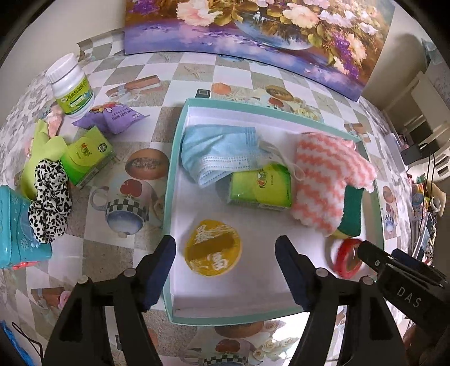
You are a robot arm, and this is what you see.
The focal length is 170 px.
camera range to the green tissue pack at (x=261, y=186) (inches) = 6.3
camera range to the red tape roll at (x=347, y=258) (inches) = 6.3
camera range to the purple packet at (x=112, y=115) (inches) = 5.8
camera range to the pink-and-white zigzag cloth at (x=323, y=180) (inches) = 5.9
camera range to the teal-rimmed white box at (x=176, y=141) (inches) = 6.3
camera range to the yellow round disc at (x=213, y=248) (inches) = 5.6
